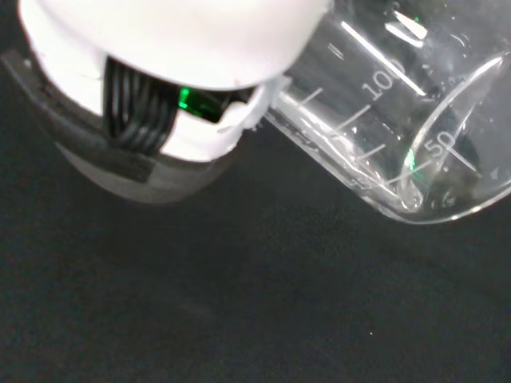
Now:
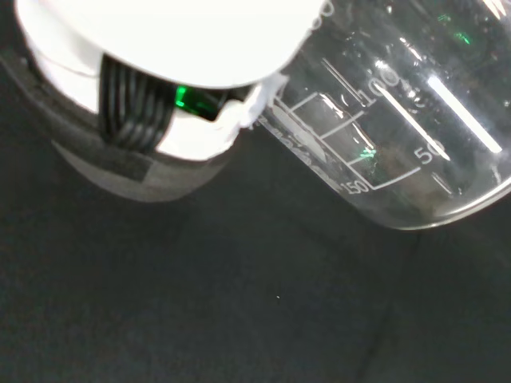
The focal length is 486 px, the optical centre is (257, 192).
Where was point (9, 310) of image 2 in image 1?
[71, 370]
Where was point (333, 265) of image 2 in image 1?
[435, 290]
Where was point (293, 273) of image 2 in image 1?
[383, 304]
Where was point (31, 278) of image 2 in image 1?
[90, 333]
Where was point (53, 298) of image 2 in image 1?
[113, 354]
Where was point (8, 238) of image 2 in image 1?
[64, 295]
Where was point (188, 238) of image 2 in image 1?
[248, 275]
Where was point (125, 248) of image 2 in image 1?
[182, 293]
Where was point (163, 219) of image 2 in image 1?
[218, 258]
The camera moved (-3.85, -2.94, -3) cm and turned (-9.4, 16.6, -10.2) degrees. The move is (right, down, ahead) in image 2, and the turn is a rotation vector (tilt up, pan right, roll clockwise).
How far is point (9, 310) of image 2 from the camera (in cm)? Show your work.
Same point in image 1: (71, 370)
Lens distortion: small
With the camera's turn undone = (71, 370) rotated by (9.4, -16.6, 10.2) degrees = (-130, 254)
Disparity in x = -130 - 9 = -139 px
Pixels from centre = -130 - 257 = -387 px
Depth = (focal length * move right - pixels from centre * move ahead) / disparity = (486 * (-3.85) - (-387) * (-3)) / (-139) = (-1871.1 - 1161) / (-139) = -3032.1 / (-139) = 21.8 cm
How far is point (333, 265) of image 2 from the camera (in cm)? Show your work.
Same point in image 1: (435, 290)
Lens distortion: small
With the camera's turn undone = (435, 290) rotated by (9.4, -16.6, 10.2) degrees = (274, 221)
Disparity in x = 274 - 333 = -59 px
Pixels from centre = 274 - 257 = 17 px
Depth = (focal length * move right - pixels from centre * move ahead) / disparity = (486 * (-3.85) - 17 * (-3)) / (-59) = (-1871.1 - (-51)) / (-59) = -1820.1 / (-59) = 30.8 cm
